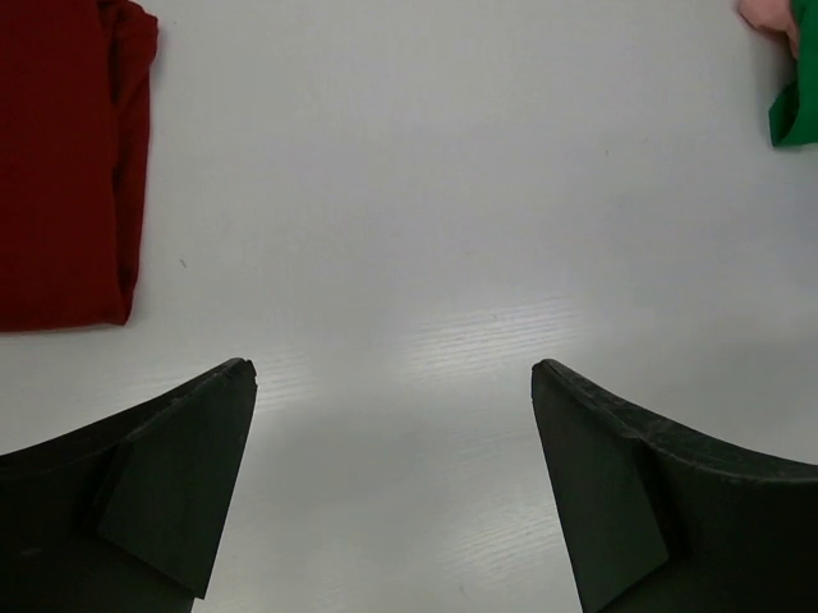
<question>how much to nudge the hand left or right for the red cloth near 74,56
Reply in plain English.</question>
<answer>Roughly 21.0 cm to the left for the red cloth near 74,56.</answer>
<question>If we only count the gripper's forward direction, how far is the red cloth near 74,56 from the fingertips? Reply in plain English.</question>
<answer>The red cloth near 74,56: 24.7 cm.</answer>
